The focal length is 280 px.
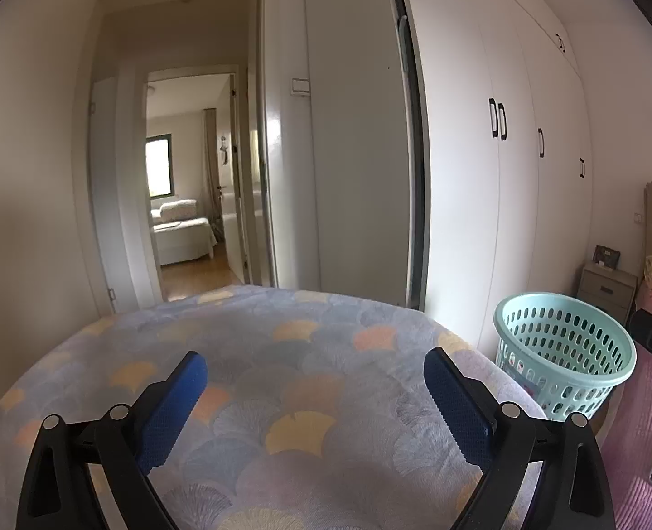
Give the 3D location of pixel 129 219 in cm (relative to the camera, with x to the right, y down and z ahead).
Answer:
(-151.6, -37.5, 175.3)

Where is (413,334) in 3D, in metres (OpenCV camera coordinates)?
(0.101, 0.079, 0.300)

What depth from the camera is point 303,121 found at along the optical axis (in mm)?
990

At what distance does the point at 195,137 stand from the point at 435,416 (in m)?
5.433

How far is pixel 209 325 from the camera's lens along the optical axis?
12.87 inches

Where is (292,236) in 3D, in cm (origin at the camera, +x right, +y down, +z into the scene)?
(-13.0, -11.2, 109.2)

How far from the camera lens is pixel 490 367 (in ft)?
0.754

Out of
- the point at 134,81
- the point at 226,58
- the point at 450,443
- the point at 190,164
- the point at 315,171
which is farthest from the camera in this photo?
the point at 190,164

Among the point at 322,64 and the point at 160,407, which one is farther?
the point at 322,64

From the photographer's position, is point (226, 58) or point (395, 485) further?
point (226, 58)

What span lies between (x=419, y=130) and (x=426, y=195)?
0.492ft

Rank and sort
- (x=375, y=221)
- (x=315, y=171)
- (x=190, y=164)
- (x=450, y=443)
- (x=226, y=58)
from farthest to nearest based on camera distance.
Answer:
(x=190, y=164) > (x=226, y=58) > (x=315, y=171) > (x=375, y=221) > (x=450, y=443)

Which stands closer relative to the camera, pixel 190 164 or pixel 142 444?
pixel 142 444

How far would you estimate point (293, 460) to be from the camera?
15.6cm

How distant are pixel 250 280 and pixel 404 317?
88.87 inches

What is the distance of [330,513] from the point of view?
11.7cm

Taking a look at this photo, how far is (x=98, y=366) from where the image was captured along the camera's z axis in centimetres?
22.7

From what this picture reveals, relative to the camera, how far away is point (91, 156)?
4.723 feet

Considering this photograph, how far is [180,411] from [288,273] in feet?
3.450

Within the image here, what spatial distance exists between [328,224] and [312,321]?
73.5 cm

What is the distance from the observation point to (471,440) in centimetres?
6.3

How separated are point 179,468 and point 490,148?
0.916 m

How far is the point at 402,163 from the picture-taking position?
1.979 feet
